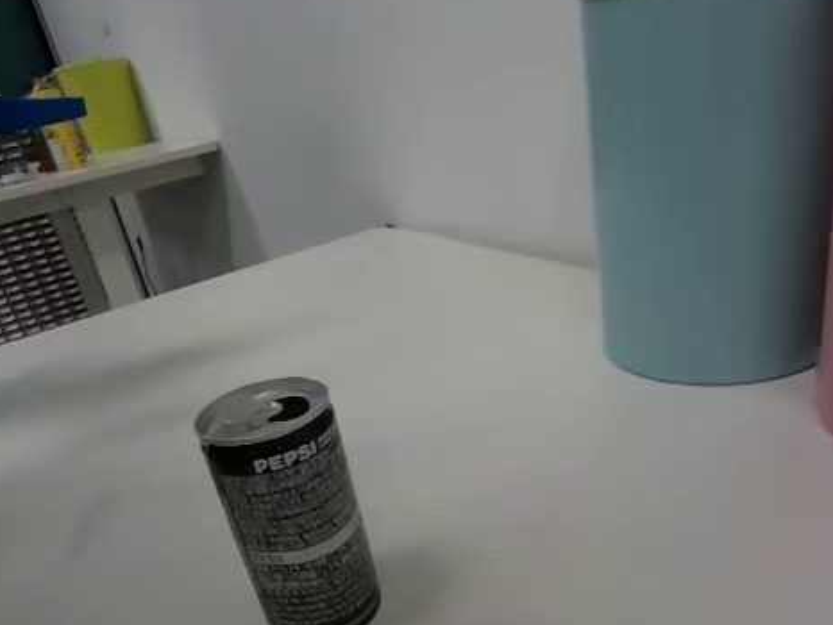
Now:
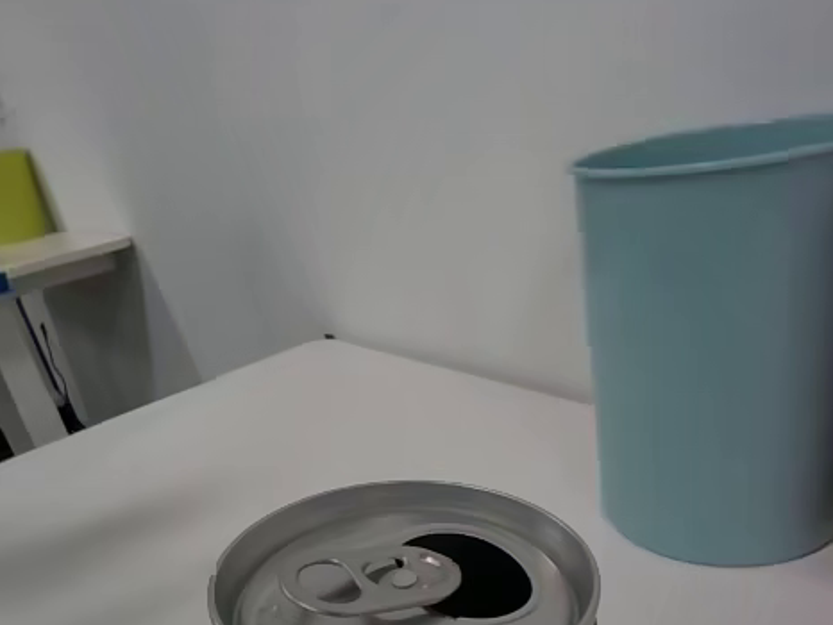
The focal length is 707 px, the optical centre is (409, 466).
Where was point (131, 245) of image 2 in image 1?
[218, 149]
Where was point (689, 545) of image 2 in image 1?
[670, 365]
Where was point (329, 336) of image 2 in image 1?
[389, 225]
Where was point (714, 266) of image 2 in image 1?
[693, 74]
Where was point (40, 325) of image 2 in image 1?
[136, 238]
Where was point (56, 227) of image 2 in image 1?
[153, 136]
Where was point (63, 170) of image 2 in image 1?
[160, 76]
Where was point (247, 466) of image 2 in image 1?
[295, 317]
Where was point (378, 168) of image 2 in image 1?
[438, 47]
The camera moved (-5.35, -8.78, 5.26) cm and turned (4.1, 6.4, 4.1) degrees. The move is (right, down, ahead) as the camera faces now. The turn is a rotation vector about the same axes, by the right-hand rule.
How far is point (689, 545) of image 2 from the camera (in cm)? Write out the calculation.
In image 1: (670, 365)
Lens distortion: small
With the camera's turn undone = (670, 365) rotated by (-4.1, -6.4, -4.1) degrees = (576, 404)
Shift in y = 404 - 545 = -141 px
Pixels from centre = 404 - 466 = -62 px
Depth = (focal length * move down - pixels from centre * move ahead) / shift = (707 * (-8.78) - (-62) * 5.26) / (-141) = (-6207.46 - (-326.12)) / (-141) = -5881.34 / (-141) = 41.7 cm
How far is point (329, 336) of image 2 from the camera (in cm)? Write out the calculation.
In image 1: (389, 225)
Lens distortion: small
With the camera's turn undone = (389, 225) rotated by (-4.1, -6.4, -4.1) degrees = (295, 283)
Shift in y = 283 - 336 = -53 px
Pixels from centre = 283 - 466 = -183 px
Depth = (focal length * move down - pixels from centre * move ahead) / shift = (707 * (-8.78) - (-183) * 5.26) / (-53) = (-6207.46 - (-962.58)) / (-53) = -5244.88 / (-53) = 99.0 cm
